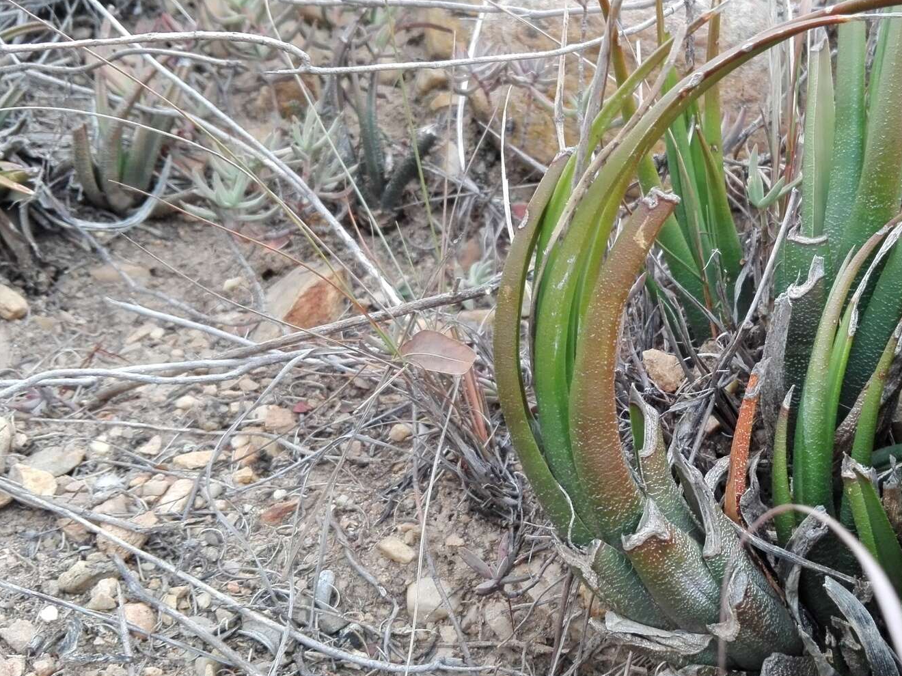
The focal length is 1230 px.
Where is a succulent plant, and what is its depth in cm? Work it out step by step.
Location: (121, 149)
Endpoints: (113, 211), (144, 72)
Apparent size = √((144 - 113)² + (211 - 72)²) = 142 px
True size ≈ 9.0 cm
Depth = focal length × true size / apparent size = 1230 × 9.0 / 142 = 78.0 cm
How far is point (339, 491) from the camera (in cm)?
63.0
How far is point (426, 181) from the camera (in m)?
0.835
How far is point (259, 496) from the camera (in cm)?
63.1
